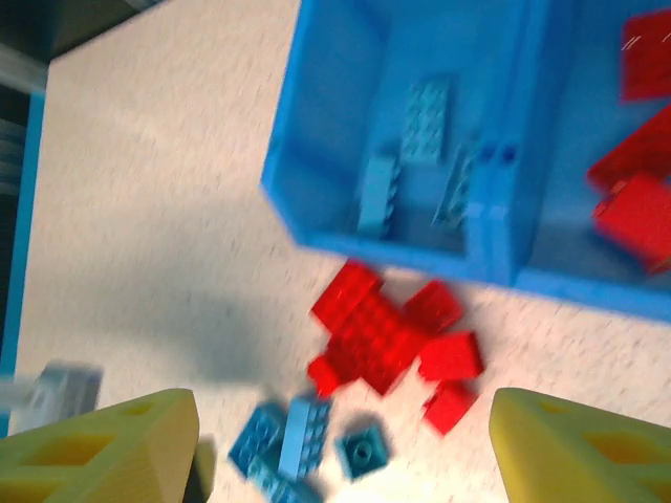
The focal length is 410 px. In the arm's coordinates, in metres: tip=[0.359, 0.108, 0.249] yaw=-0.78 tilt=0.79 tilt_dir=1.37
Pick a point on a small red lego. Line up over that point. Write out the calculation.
Small red lego: at (646, 37)
Spot straight below the gripper: (500, 351)
Gap right in the picture ~ 0.106 m
Gap up in the picture ~ 0.195 m
Picture right, in the arm's axes = (cos(yaw), sin(yaw)) = (cos(-0.78), sin(-0.78)) = (0.711, -0.703)
Picture up, in the arm's axes = (-sin(yaw), cos(yaw)) = (0.703, 0.711)
Move = gap right * picture right + gap up * picture up = 0.106 * (0.711, -0.703) + 0.195 * (0.703, 0.711) = (0.212, 0.064) m
Goal = tip + move = (0.359, 0.108) + (0.212, 0.064) = (0.571, 0.172) m
Length of the move = sqrt(0.212**2 + 0.064**2) = 0.221 m
Lined up before the move (within 0.02 m)? 0.221 >= 0.02, so no
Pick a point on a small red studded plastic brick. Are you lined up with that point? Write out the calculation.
Small red studded plastic brick: at (453, 398)
Spot straight below the gripper: (500, 351)
Gap right in the picture ~ -0.028 m
Gap up in the picture ~ -0.030 m
Picture right, in the arm's axes = (cos(yaw), sin(yaw)) = (cos(-0.78), sin(-0.78)) = (0.711, -0.703)
Picture up, in the arm's axes = (-sin(yaw), cos(yaw)) = (0.703, 0.711)
Move = gap right * picture right + gap up * picture up = -0.028 * (0.711, -0.703) + (-0.030) * (0.703, 0.711) = (-0.041, -0.002) m
Goal = tip + move = (0.359, 0.108) + (-0.041, -0.002) = (0.318, 0.106) m
Length of the move = sqrt((-0.041)**2 + (-0.002)**2) = 0.041 m
Lined up (within 0.02 m)? 0.041 >= 0.02, so no
